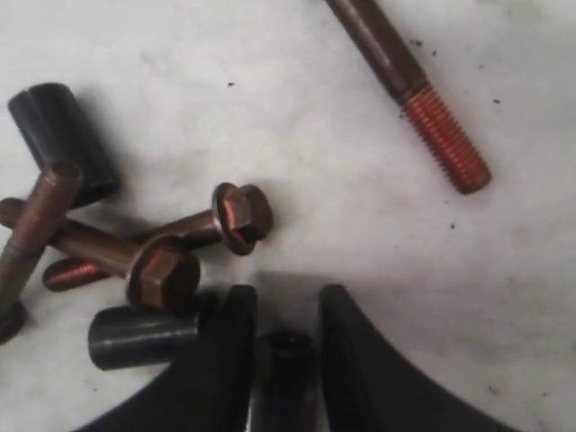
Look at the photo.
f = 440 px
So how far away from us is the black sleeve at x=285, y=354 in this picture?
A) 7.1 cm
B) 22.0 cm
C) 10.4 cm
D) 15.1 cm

C

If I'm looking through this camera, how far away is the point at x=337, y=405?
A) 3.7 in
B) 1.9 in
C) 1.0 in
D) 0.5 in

A

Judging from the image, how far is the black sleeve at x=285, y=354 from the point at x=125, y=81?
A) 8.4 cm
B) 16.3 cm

A

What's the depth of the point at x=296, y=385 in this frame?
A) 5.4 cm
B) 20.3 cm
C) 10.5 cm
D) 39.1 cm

C

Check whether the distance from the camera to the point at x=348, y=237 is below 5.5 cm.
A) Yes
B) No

B

